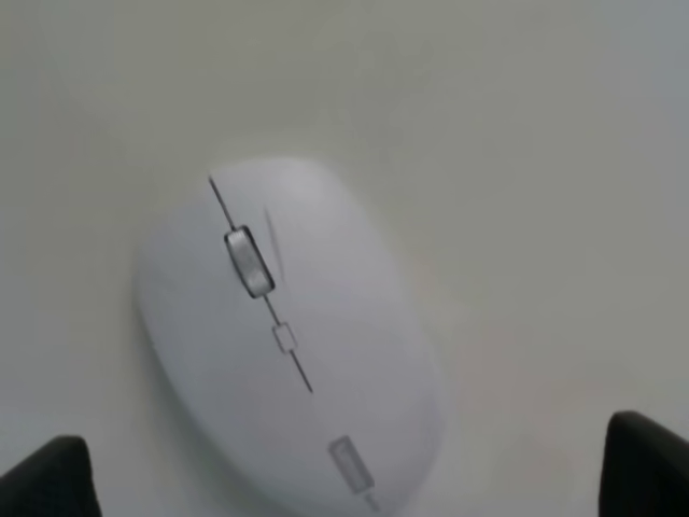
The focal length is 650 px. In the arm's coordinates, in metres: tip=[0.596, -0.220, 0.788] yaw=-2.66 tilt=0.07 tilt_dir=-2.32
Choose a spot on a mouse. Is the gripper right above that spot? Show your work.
Mouse: at (291, 346)
Where the gripper would land: (351, 343)
Error right in the picture ≈ -0.014 m
Error up in the picture ≈ 0.001 m
Picture right, in the arm's axes = (cos(yaw), sin(yaw)) = (cos(-2.66), sin(-2.66)) = (-0.886, -0.463)
Picture up, in the arm's axes = (-sin(yaw), cos(yaw)) = (0.463, -0.886)
Move = error right × picture right + error up × picture up = -0.014 × (-0.886, -0.463) + 0.001 × (0.463, -0.886) = (0.013, 0.006) m
Target = tip + move = (0.596, -0.220) + (0.013, 0.006) = (0.609, -0.214) m
Distance to move = √(0.013² + 0.006²) = 0.014 m
Lined up (within 0.02 m)? 0.014 < 0.02, so yes
